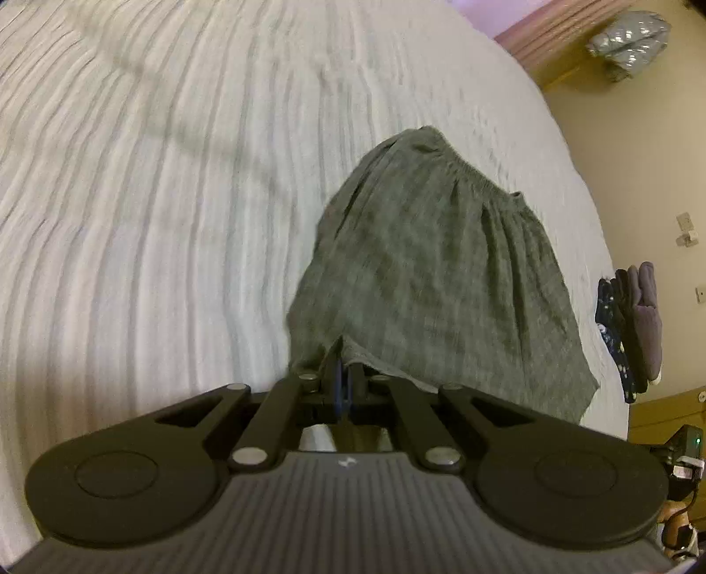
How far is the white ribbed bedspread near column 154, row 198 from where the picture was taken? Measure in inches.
5.7

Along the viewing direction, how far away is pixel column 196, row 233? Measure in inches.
6.1

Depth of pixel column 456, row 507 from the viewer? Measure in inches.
1.8

